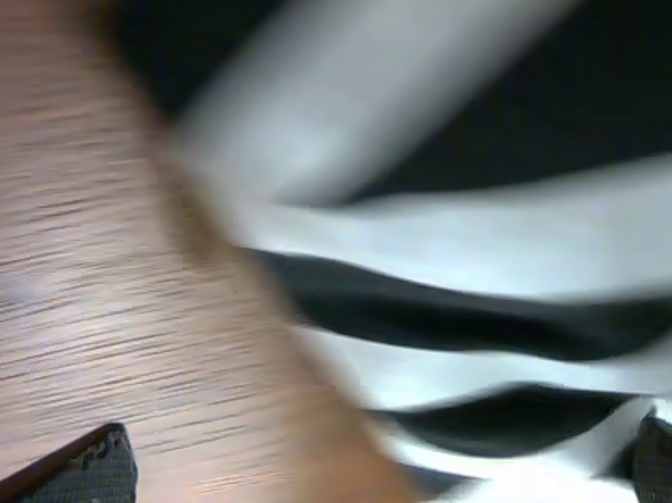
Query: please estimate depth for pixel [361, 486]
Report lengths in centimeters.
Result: 17.6 centimeters
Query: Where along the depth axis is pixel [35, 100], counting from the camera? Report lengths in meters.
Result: 0.081 meters
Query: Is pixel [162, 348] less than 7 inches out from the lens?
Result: yes
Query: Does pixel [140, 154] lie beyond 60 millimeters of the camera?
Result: yes
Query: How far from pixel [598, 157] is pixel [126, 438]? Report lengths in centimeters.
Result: 10.1 centimeters
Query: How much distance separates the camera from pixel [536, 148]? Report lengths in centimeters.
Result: 8.9 centimeters
